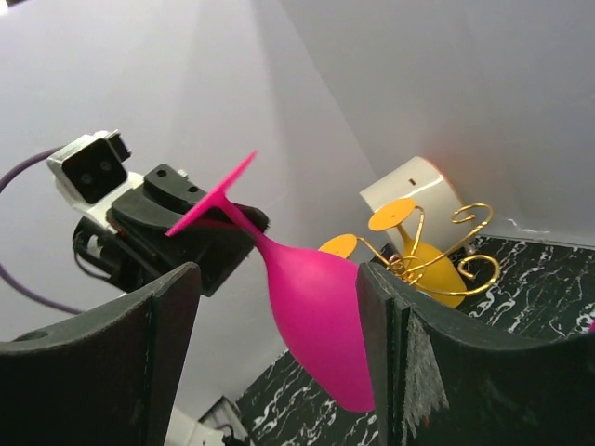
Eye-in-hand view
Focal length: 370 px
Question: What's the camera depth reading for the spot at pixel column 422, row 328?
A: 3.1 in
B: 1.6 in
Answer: A

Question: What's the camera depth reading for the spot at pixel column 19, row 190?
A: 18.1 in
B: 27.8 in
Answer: B

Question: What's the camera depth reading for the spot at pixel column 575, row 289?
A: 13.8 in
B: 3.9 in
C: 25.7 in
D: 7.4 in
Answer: C

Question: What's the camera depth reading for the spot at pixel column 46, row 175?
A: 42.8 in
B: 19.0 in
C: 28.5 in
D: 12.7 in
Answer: C

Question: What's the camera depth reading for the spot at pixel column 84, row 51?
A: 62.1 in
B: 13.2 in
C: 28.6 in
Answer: C

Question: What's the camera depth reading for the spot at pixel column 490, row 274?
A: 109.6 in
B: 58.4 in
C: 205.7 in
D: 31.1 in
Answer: D

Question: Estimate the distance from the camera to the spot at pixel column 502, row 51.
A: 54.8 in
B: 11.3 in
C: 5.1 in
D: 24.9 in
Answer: D

